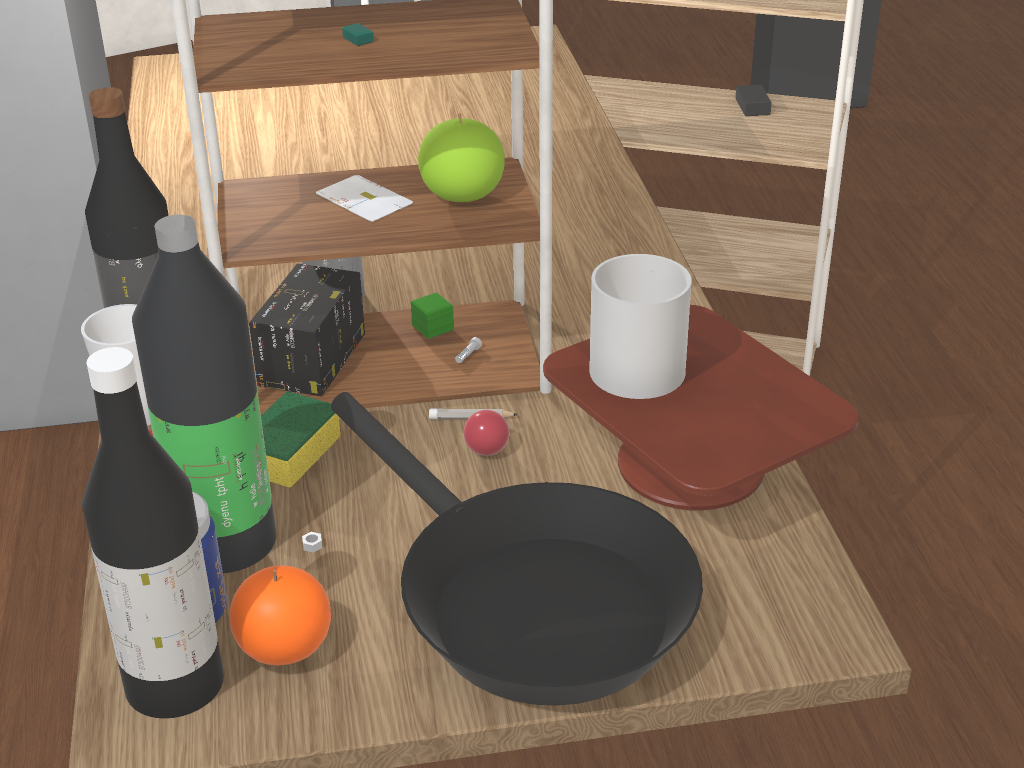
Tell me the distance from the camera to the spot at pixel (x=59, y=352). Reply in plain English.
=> The depth is 268 cm.
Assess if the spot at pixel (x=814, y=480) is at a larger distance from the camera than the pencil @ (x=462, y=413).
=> yep
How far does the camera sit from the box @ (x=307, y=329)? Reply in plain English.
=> It's about 141 cm away.
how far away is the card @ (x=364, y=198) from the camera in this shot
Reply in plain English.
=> I'd estimate 143 cm.
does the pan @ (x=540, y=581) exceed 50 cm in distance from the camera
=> yep
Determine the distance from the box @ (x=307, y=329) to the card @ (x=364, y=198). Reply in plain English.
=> Estimated: 14 cm.
